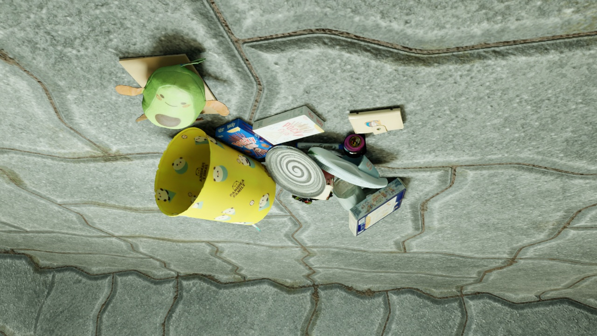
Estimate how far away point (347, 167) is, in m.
1.088
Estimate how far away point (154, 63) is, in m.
0.922
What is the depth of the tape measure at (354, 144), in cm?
105.3
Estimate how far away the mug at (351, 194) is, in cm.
130.6
